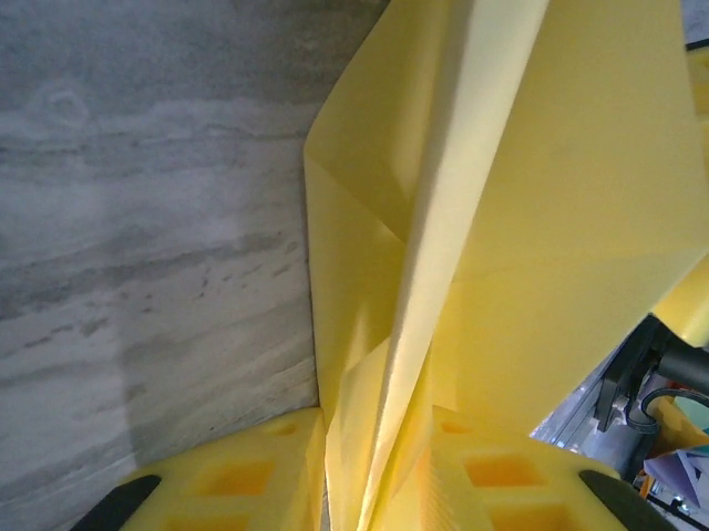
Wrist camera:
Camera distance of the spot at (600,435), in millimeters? 388
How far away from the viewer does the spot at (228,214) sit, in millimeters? 62
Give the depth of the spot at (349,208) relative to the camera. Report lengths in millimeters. 69
